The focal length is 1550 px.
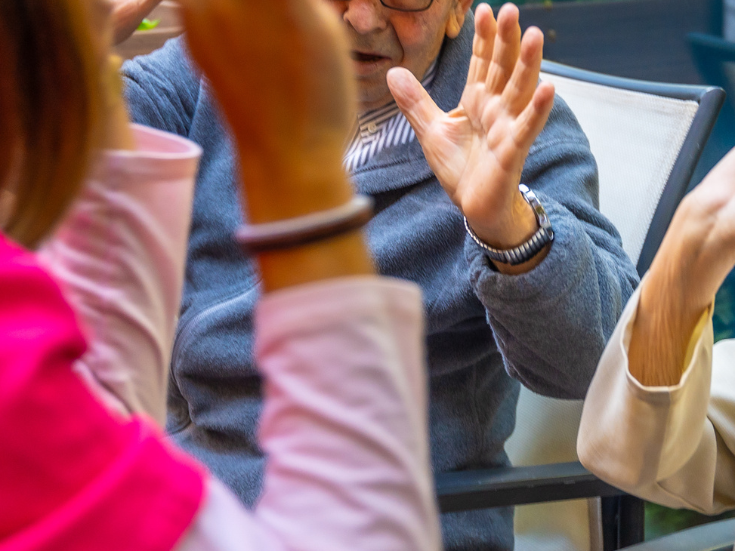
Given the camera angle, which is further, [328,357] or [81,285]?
[81,285]

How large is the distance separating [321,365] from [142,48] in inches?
107

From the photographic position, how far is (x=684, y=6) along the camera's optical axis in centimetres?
297

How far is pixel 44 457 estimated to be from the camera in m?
0.73

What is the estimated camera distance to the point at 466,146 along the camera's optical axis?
198cm

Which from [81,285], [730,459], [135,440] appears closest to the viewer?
[135,440]

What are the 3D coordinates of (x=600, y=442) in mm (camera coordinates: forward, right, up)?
(1587, 240, -173)

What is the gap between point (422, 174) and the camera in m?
2.13

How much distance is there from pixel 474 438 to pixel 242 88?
1398 millimetres

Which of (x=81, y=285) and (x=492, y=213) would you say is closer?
(x=81, y=285)

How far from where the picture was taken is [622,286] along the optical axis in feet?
6.67

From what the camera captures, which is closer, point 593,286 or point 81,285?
point 81,285

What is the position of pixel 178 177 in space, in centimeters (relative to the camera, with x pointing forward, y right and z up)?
(117, -14, 7)

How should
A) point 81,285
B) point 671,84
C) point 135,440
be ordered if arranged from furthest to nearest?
point 671,84 > point 81,285 > point 135,440

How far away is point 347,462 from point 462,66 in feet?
4.94

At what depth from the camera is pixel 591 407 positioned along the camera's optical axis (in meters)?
1.60

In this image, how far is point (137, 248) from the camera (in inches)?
45.2

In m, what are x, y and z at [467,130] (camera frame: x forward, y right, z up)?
(1.98, 0.13, 0.19)

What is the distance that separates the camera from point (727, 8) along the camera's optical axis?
9.45ft

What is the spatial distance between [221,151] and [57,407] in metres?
1.57

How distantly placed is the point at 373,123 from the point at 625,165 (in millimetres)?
409

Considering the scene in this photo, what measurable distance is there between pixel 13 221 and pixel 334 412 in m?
0.22

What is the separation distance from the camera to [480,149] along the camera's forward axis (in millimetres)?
1836
